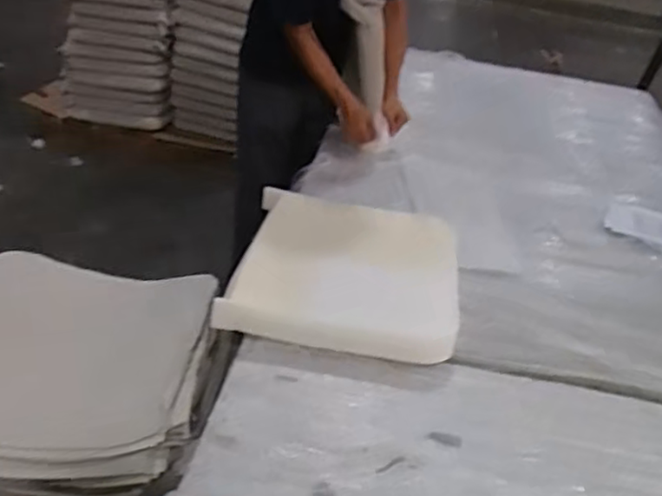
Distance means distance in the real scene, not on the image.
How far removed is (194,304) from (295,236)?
0.27m

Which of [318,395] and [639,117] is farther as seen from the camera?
[639,117]

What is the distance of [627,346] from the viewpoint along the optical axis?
1285 millimetres

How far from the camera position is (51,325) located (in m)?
1.50

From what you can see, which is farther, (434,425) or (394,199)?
(394,199)

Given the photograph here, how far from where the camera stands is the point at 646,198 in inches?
73.08

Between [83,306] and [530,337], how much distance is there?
37.09 inches

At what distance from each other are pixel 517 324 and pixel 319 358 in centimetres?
40.8

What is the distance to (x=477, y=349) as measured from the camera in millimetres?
1227

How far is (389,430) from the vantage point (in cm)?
103.6

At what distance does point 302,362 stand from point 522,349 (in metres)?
0.41

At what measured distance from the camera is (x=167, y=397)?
1093 millimetres

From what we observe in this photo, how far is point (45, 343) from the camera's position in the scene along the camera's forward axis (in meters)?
1.44

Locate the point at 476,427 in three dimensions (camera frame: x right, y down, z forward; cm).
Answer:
(22.8, 28.0, 106.3)

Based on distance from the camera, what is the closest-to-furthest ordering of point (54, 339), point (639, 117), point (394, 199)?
point (54, 339) → point (394, 199) → point (639, 117)

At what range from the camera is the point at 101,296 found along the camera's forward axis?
1.50 metres

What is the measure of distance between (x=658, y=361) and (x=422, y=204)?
715 millimetres

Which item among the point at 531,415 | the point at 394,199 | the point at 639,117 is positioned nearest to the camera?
the point at 531,415

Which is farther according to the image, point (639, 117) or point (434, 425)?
point (639, 117)

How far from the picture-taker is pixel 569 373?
1.20 meters

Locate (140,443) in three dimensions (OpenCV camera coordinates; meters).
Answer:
(-0.290, 0.299, 1.048)

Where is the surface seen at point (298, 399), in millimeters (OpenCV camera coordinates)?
(-52, 240, 1084)
